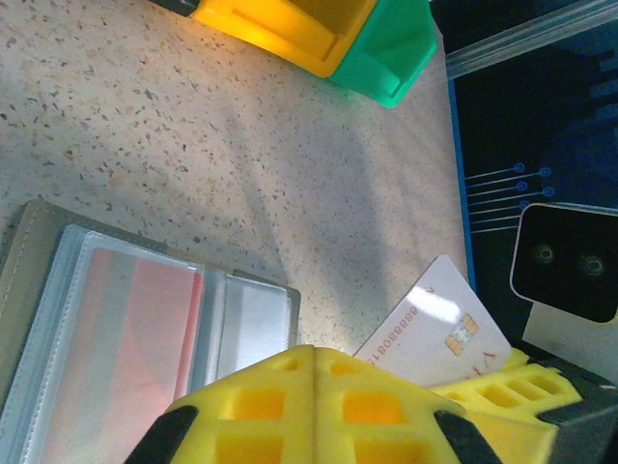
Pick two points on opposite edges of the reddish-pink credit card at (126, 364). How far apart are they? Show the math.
Actual size ≈ 5.0 cm
Edge pixels: (68, 352), (187, 378)
Apparent size = √((187 - 68)² + (378 - 352)²) = 122 px
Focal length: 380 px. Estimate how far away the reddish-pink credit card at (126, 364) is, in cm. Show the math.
Depth = focal length · actual size / apparent size = 380 · 5.0 / 122 = 15.6 cm
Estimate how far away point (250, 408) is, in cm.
7.2
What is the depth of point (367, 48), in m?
0.277
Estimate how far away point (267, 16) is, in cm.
20.4
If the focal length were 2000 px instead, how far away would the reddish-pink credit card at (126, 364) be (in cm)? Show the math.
Depth = focal length · actual size / apparent size = 2000 · 5.0 / 122 = 82.0 cm
